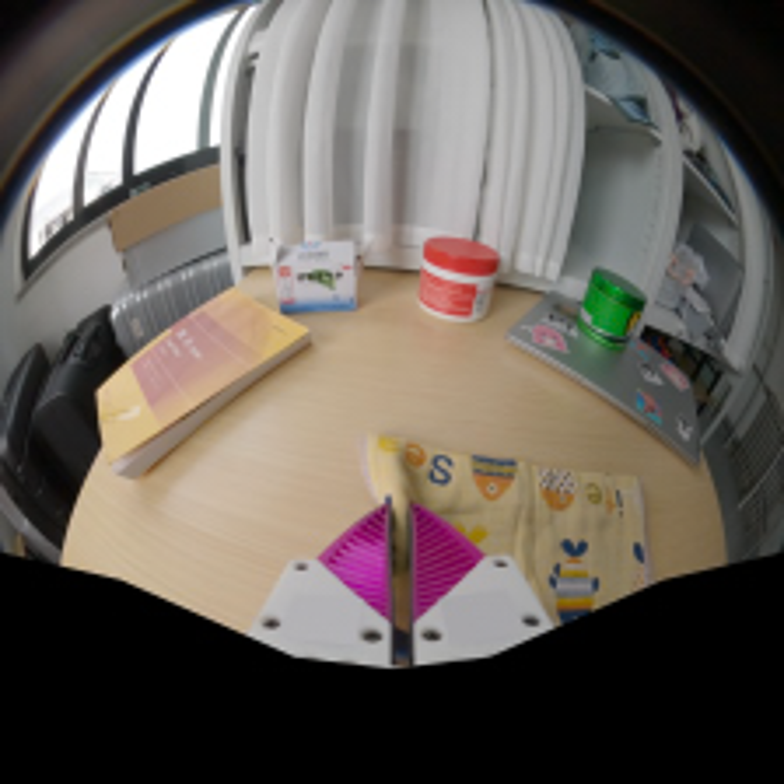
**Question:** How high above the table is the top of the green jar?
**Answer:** 0.100 m

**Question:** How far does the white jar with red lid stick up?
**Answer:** 0.087 m

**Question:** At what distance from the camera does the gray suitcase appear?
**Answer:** 0.515 m

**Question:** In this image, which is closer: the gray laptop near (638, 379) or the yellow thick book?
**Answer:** the yellow thick book

